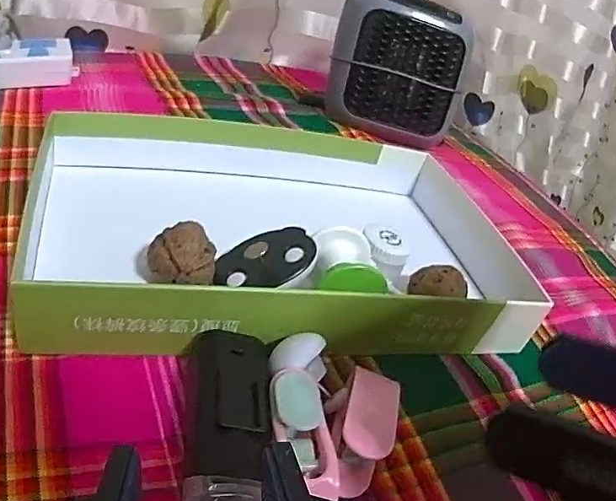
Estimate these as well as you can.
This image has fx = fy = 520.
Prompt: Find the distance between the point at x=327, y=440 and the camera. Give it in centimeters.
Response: 15.2 centimeters

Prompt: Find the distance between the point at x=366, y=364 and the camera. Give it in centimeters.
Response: 21.5 centimeters

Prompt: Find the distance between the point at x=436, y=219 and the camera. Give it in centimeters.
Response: 33.7 centimeters

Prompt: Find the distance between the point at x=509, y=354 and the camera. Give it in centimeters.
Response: 25.5 centimeters

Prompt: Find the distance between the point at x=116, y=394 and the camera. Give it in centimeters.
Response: 16.5 centimeters

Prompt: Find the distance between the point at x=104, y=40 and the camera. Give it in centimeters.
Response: 48.6 centimeters

